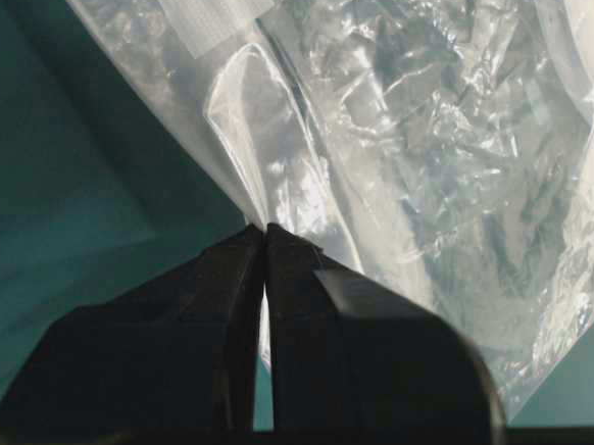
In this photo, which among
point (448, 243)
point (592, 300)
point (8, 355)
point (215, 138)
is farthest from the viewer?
point (592, 300)

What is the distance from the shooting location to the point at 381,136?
0.633 feet

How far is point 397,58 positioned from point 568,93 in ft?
0.270

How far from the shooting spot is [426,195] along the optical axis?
20.2 centimetres

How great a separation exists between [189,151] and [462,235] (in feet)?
0.322

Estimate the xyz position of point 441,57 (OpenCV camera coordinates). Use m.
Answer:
(0.044, -0.051, 0.199)

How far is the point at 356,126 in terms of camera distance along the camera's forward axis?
18.9 centimetres

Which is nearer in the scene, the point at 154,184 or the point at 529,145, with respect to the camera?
the point at 154,184

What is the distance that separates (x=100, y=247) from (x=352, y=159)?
0.079 m

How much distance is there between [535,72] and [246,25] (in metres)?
0.112

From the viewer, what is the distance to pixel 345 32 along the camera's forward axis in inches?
7.30

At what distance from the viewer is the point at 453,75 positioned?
20.3 centimetres

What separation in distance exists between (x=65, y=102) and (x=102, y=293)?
0.043 metres

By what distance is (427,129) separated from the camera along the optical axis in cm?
19.9

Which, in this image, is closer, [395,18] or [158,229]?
[158,229]

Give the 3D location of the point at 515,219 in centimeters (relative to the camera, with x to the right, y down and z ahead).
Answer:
(7.7, -0.1, 22.9)

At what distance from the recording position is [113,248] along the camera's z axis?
0.479 ft

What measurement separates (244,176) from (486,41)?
3.87 inches

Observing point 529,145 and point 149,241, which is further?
point 529,145

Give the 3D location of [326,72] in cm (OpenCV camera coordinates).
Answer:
(0.8, -4.3, 18.5)

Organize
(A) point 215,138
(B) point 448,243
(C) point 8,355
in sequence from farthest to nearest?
(B) point 448,243 > (A) point 215,138 > (C) point 8,355

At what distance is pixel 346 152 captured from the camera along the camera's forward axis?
0.618 ft

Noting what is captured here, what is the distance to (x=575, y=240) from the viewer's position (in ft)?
0.814
